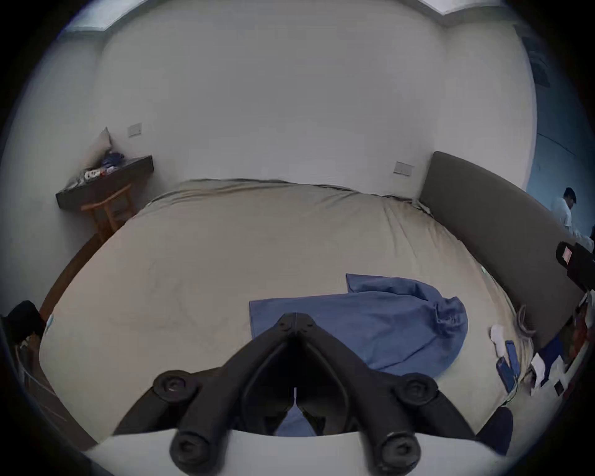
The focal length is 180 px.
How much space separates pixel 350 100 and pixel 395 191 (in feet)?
2.608

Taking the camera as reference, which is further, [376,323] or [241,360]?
[376,323]

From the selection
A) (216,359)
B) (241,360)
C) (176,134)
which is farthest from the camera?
(176,134)

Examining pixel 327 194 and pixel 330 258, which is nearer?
pixel 330 258

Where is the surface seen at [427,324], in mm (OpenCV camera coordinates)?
(378, 250, 381)

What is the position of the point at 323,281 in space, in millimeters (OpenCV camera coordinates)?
(75, 126, 503)

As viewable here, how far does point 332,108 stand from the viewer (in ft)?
3.043

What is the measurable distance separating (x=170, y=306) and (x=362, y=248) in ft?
2.198

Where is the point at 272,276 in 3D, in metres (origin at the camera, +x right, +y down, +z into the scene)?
(-0.074, 0.110, 0.497)

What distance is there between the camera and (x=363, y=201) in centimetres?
109.3

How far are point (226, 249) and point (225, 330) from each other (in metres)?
0.298

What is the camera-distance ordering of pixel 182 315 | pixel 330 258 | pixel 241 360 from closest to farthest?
pixel 241 360 → pixel 182 315 → pixel 330 258

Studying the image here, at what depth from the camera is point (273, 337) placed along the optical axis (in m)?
0.082

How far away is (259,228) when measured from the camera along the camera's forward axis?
69.8cm

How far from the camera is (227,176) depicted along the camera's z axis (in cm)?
116.0

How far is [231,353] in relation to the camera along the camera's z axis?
0.981 ft

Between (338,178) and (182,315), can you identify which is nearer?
(182,315)

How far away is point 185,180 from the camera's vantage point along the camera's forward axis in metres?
1.139

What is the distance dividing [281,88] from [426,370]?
56.83 inches

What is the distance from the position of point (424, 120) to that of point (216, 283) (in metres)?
1.663

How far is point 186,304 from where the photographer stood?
1.227 feet

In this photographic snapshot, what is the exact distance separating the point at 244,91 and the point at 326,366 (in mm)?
1293

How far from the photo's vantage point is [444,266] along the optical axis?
0.611 m
